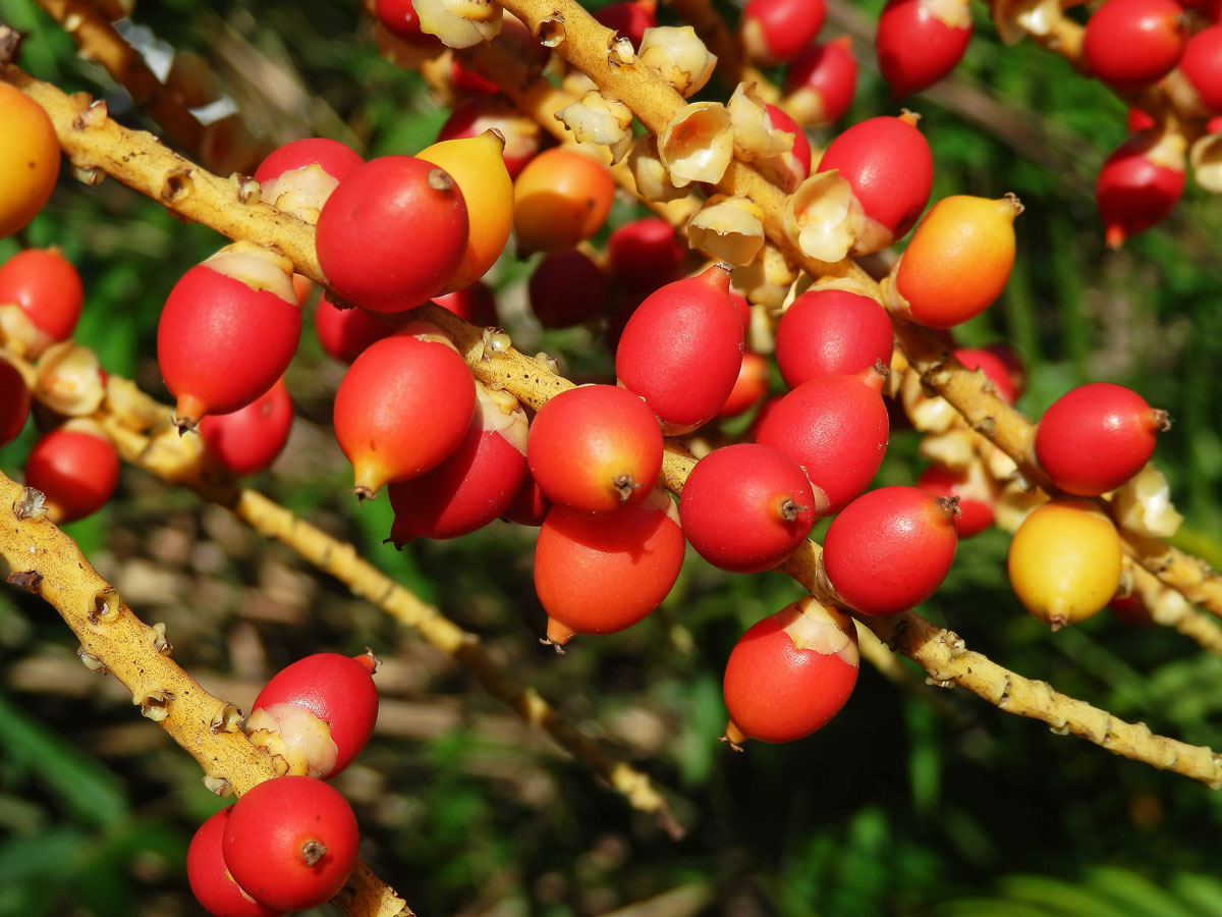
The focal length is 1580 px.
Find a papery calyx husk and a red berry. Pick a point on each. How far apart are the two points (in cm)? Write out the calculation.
Papery calyx husk: at (698, 145), depth ~ 14.2 cm
Red berry: at (227, 330), depth ~ 13.0 cm
Gap in the image plane ~ 4.3 cm
Depth gap = 14.2 - 13.0 = 1.2 cm
Straight-line distance = sqrt(gap in the image plane**2 + depth gap**2) = sqrt(4.3**2 + 1.2**2) = 4.5 cm
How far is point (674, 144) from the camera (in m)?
0.141
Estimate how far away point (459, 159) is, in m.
0.136
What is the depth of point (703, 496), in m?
0.126
